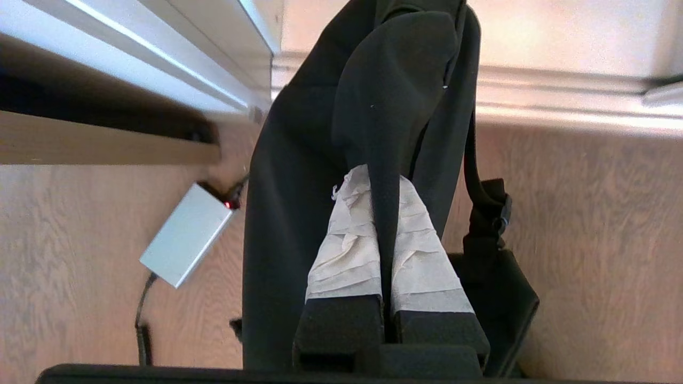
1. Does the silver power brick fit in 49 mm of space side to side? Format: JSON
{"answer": false}
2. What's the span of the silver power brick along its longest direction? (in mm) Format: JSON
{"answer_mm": 211}
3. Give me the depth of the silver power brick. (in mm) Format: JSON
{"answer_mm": 717}
